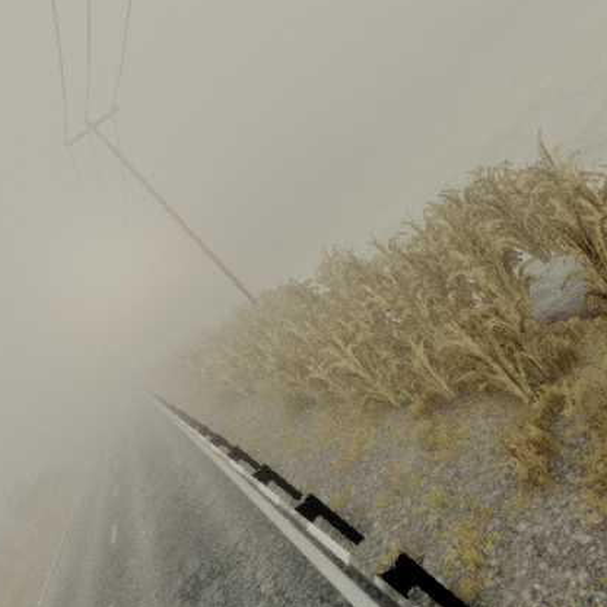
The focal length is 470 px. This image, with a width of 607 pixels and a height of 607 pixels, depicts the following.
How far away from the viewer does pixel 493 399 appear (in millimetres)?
5753

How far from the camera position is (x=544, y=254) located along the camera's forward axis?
24.5ft

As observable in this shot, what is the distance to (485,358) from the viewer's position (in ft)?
16.3

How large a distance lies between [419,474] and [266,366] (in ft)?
18.9

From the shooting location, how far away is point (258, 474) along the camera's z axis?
731cm

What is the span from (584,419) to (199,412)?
59.1ft

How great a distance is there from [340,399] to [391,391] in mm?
2257

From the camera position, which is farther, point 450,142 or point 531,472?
point 450,142

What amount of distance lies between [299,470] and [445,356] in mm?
3670

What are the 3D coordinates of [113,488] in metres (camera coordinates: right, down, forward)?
(-8.50, 8.35, 21.21)

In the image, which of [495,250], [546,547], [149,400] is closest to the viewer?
[546,547]

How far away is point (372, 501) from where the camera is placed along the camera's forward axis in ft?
20.1

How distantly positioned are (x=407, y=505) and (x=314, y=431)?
398 cm

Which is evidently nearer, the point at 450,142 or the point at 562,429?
the point at 562,429

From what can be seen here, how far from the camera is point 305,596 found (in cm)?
545

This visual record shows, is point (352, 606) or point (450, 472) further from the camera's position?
point (450, 472)

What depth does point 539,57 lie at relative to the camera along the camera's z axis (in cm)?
2457

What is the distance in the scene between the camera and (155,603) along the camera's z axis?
841cm

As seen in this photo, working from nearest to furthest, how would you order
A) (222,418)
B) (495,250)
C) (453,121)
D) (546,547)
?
(546,547), (495,250), (222,418), (453,121)

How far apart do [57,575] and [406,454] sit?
1662 centimetres

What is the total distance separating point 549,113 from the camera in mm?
14543

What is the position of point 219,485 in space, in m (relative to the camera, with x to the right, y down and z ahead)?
(-1.91, 4.23, 10.78)
